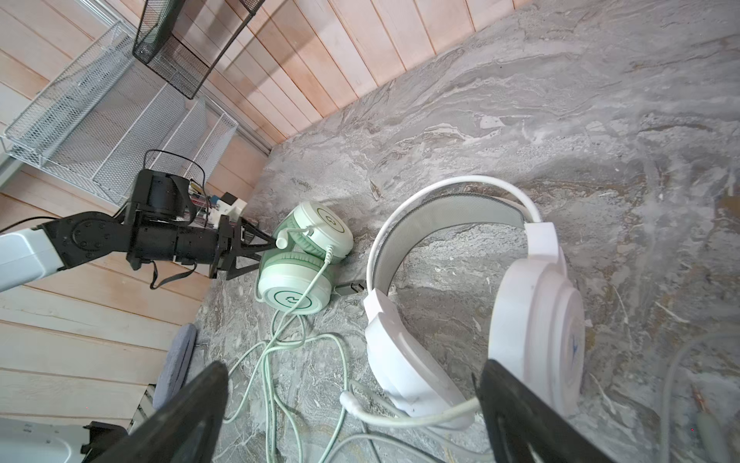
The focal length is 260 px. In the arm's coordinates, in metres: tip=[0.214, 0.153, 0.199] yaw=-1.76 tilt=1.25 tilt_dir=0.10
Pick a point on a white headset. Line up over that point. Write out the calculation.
White headset: at (535, 335)
Spot straight below the gripper: (497, 413)
Gap right in the image ~ 0.054 m
Gap up in the image ~ 0.025 m
Image right, in the arm's axes = (cos(yaw), sin(yaw)) = (cos(-1.76), sin(-1.76)) = (-0.188, -0.982)
Image up, in the arm's axes = (-sin(yaw), cos(yaw)) = (0.982, -0.188)
Move = gap right * image right + gap up * image up = 0.054 * (-0.188, -0.982) + 0.025 * (0.982, -0.188) = (0.014, -0.058) m
New position = tip + move = (0.214, 0.153) + (0.014, -0.058) = (0.228, 0.095) m
Distance to move = sqrt(0.014**2 + (-0.058)**2) = 0.060 m
Lined up before moving (within 0.02 m)? 0.060 >= 0.02, so no
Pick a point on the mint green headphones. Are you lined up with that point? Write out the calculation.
Mint green headphones: at (312, 228)
Spot straight below the gripper: (497, 413)
Gap right in the image ~ -0.143 m
Gap up in the image ~ 0.193 m
Image right, in the arm's axes = (cos(yaw), sin(yaw)) = (cos(-1.76), sin(-1.76)) = (-0.188, -0.982)
Image up, in the arm's axes = (-sin(yaw), cos(yaw)) = (0.982, -0.188)
Move = gap right * image right + gap up * image up = -0.143 * (-0.188, -0.982) + 0.193 * (0.982, -0.188) = (0.216, 0.104) m
New position = tip + move = (0.214, 0.153) + (0.216, 0.104) = (0.430, 0.257) m
Distance to move = sqrt(0.216**2 + 0.104**2) = 0.240 m
Lined up (within 0.02 m)? 0.240 >= 0.02, so no
